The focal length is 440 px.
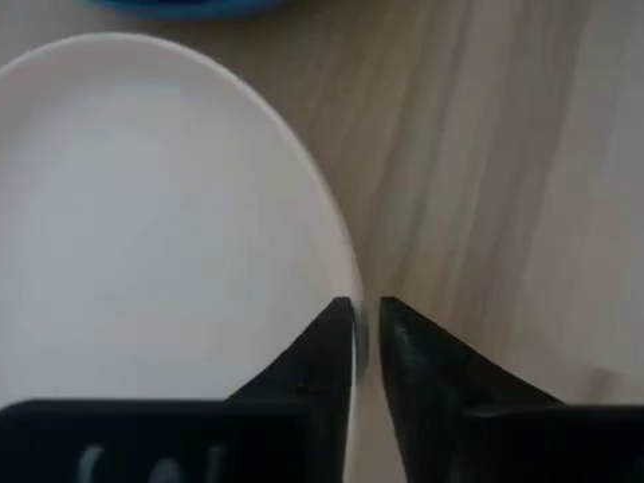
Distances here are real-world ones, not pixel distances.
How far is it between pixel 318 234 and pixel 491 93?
11.7 centimetres

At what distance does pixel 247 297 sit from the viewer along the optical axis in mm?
135

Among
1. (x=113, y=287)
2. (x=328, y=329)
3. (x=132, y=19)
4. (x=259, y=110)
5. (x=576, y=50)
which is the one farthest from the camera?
(x=132, y=19)

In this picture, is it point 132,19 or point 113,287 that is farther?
point 132,19

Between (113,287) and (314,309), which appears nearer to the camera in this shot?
(314,309)

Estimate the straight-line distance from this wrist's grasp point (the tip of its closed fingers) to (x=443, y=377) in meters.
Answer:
0.044

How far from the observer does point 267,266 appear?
131mm

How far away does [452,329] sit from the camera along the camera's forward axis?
0.182 m

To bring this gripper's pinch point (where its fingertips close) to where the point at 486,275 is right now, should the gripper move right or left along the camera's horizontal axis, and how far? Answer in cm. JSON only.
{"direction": "right", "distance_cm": 5.6}

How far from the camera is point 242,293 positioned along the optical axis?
0.447 feet

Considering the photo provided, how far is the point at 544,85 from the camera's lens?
7.19 inches

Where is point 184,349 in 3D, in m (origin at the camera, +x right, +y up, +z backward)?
(-0.047, -0.037, -0.148)

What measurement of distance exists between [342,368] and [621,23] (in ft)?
0.648

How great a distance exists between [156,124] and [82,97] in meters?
0.028

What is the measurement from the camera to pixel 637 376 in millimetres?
167

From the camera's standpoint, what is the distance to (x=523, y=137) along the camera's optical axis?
18.3 cm

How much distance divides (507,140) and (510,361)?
93mm

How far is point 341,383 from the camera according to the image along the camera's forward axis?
0.230 ft

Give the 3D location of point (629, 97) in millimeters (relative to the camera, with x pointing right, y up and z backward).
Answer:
(128, 60, -176)

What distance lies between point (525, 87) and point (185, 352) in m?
0.173

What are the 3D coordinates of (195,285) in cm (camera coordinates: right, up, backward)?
(-4.2, -1.4, -14.5)

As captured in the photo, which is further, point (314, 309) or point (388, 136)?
point (388, 136)

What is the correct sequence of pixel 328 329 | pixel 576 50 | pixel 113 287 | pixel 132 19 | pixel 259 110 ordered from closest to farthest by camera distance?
pixel 328 329 → pixel 259 110 → pixel 113 287 → pixel 576 50 → pixel 132 19

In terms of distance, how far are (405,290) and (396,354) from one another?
0.339 feet

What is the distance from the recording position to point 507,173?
183mm

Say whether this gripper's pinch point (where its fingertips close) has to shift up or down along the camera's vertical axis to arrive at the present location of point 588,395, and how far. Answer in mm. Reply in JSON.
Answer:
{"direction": "down", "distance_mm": 42}

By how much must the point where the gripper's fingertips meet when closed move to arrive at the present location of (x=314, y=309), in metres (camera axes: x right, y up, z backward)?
(-0.015, 0.001, -0.016)
